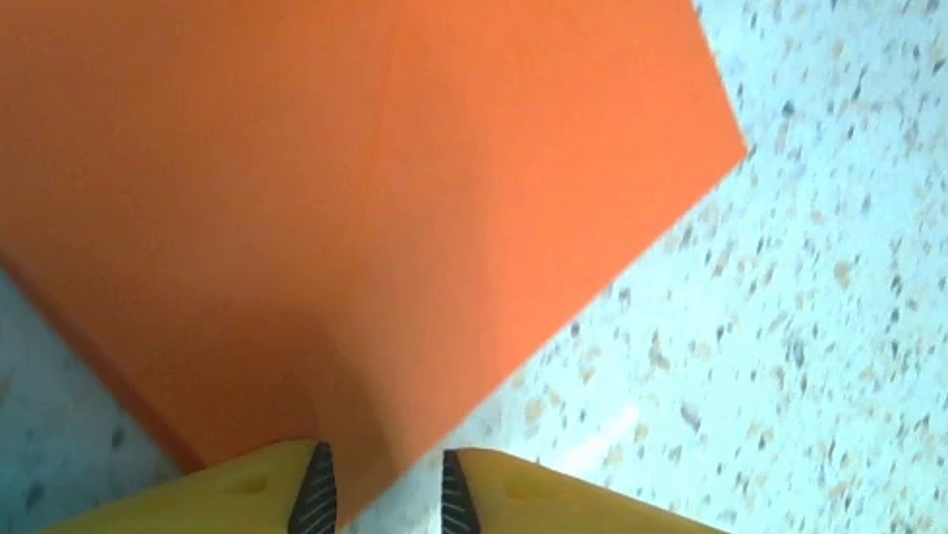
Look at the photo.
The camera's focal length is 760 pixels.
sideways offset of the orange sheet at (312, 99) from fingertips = Left by 0.9 cm
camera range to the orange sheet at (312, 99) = 8.7 cm
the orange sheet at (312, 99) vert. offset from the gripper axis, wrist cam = Up by 4.4 cm
